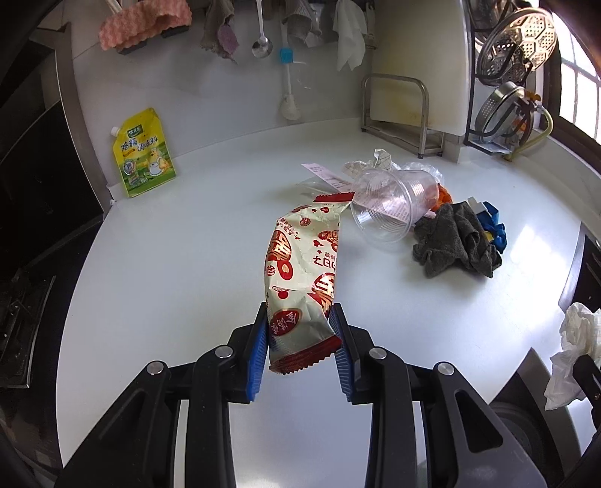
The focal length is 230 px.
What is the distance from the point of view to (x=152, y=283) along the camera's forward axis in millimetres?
219

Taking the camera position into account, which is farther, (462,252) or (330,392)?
(462,252)

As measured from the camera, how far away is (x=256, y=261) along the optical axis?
23.1 cm

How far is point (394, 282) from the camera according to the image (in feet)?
0.65

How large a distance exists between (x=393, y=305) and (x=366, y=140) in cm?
45.0

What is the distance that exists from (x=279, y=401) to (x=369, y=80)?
0.64 meters

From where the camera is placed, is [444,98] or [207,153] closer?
[444,98]

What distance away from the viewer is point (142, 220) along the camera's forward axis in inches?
12.78

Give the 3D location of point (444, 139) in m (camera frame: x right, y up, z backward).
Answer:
(0.321, 0.249, -0.396)

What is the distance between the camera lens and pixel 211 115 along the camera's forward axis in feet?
1.35

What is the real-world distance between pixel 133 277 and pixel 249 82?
442 millimetres

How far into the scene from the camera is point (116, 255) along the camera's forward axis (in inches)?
10.36

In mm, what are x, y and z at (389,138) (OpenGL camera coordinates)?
(210, 267, -469)

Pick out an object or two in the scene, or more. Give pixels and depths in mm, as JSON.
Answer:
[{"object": "red-and-cream foil snack wrapper", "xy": [300, 270], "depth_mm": 122}, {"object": "white table", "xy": [188, 263], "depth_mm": 238}]

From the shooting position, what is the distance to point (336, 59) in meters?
0.41

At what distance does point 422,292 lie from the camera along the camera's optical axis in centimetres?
18.5

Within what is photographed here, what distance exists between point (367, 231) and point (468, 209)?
0.395ft
